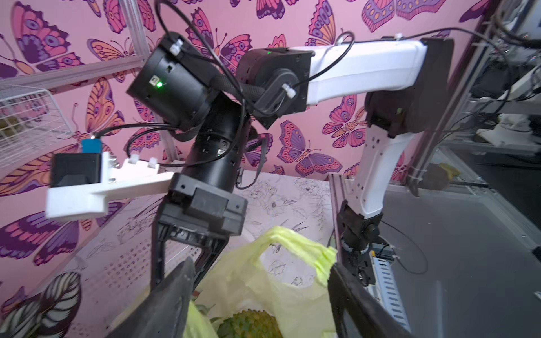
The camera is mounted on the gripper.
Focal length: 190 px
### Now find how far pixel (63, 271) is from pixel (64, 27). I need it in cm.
Roughly 58.3 centimeters.

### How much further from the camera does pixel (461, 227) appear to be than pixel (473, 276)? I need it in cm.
11.2 centimeters.

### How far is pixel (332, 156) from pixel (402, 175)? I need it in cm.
Roughly 26.4 centimeters.

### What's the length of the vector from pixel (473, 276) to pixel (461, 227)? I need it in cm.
Around 16.3 centimeters.

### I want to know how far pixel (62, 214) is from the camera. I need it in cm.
Around 13.2 centimeters.

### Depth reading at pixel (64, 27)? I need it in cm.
It's about 47.8 centimeters away.

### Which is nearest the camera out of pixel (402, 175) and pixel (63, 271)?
It looks like pixel (63, 271) is nearer.

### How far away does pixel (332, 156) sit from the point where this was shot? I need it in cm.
Looks like 76.1 centimeters.

